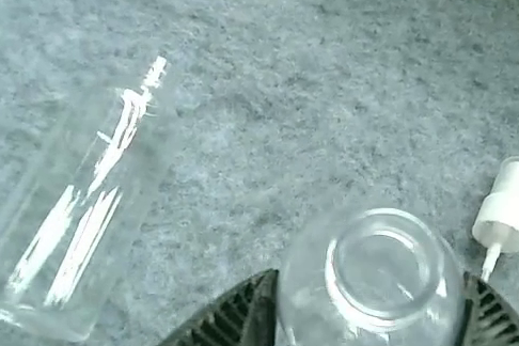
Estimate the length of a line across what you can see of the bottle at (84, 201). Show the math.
True span ≈ 12.9 cm
Edges: (15, 323), (166, 61)
Apparent span = sqrt((166 - 15)^2 + (323 - 61)^2) = 302 px
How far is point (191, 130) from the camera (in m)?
0.216
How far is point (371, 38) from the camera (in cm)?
26.4
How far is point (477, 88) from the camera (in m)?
0.261
